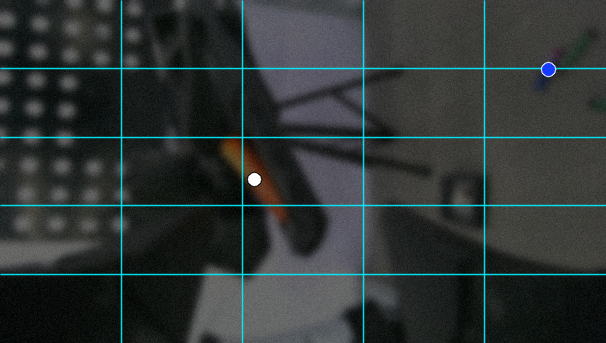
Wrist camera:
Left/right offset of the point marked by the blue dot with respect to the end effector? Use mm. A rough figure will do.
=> Right 259 millimetres
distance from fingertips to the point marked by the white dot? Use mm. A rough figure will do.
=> 35 millimetres
